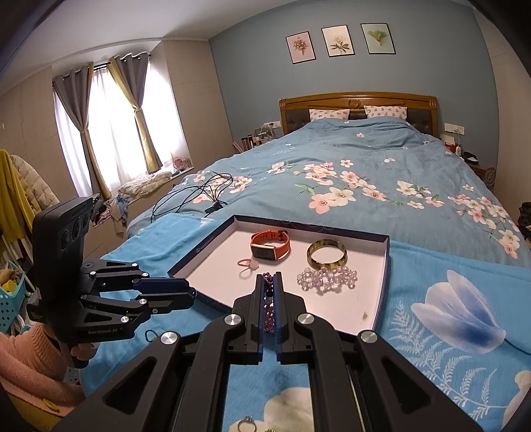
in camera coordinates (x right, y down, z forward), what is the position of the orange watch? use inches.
(-0.3, 1.3, 12.7)
